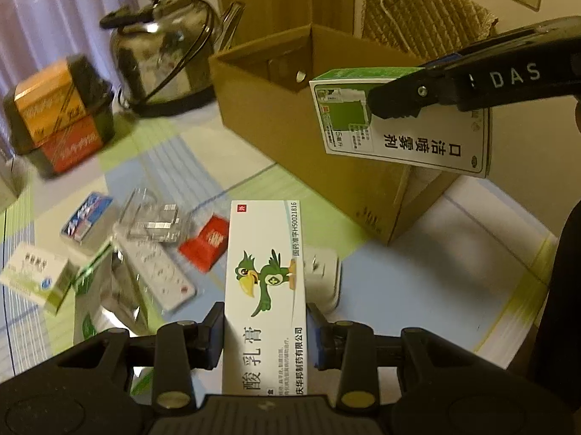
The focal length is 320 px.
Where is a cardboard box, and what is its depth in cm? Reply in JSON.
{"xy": [264, 345], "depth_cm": 12.9}
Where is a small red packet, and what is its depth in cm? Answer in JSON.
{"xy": [203, 250], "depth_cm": 34.3}
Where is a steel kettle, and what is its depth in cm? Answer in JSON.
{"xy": [162, 45], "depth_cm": 44.8}
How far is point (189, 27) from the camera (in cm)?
44.5
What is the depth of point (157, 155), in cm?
47.4
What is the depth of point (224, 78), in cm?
40.3
